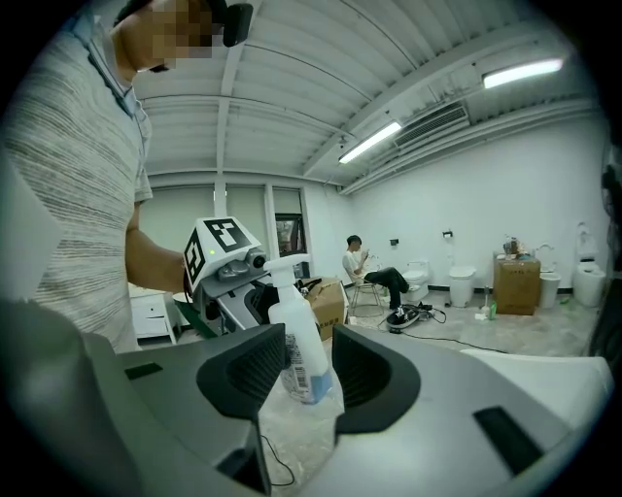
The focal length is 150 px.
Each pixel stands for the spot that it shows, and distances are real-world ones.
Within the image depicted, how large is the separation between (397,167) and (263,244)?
3.117 m

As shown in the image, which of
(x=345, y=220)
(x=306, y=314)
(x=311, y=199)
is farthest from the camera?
(x=345, y=220)

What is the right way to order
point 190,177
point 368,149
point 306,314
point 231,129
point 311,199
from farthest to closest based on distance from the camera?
point 311,199
point 368,149
point 190,177
point 231,129
point 306,314

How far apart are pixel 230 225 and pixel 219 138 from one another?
2.257 m

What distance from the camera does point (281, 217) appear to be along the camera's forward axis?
319.4cm

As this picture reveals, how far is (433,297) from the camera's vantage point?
1974mm

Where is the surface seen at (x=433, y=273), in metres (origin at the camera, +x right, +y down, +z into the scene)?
(2.439, 0.387, 2.277)

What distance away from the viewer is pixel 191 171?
208.9cm

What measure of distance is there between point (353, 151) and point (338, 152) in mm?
553

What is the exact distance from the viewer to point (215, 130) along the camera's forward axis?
1.527 m

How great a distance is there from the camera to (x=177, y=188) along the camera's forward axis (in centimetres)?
212.3

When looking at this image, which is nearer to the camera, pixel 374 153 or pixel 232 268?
pixel 232 268

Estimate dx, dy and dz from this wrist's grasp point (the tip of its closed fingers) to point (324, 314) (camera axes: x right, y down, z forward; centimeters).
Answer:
(19.9, 62.4, 141.8)

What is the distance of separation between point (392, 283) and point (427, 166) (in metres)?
2.380

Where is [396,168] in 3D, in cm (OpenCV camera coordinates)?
(180.0, -170.7, 244.2)

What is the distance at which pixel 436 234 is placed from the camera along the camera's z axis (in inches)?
85.84

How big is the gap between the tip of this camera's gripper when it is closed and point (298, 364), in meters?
0.069

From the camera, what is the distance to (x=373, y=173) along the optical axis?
108.56 inches

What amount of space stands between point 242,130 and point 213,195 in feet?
4.442

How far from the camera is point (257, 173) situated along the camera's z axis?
2713mm

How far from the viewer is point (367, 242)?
11.823 ft

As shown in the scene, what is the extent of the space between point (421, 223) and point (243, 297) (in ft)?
10.821

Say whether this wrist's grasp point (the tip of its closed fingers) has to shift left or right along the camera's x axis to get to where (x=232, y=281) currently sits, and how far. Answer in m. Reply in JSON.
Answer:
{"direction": "left", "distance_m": 0.082}

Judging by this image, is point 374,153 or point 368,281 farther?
point 374,153

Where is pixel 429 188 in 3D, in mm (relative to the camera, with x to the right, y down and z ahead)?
(2317, -1218, 2167)

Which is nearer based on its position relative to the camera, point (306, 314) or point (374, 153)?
point (306, 314)

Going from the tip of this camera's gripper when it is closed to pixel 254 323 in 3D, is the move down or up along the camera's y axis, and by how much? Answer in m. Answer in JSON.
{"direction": "down", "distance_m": 0.021}
